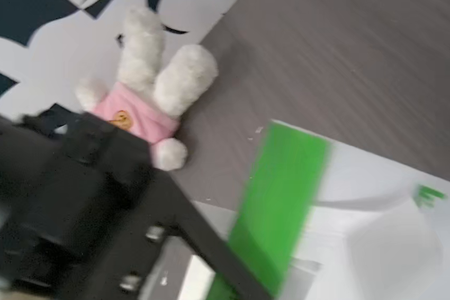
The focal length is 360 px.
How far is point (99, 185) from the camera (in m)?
0.129
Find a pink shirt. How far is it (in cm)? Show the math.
Pixel: (122, 108)
Opposite edges: (105, 97), (166, 138)
Apparent size = √((166 - 105)² + (138 - 97)²) = 73 px
Physical size ≈ 11.1 cm
Distance from the camera = focal length × physical size / apparent size = 360 × 11.1 / 73 = 54.7 cm
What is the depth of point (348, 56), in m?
0.469
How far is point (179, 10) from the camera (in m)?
0.659
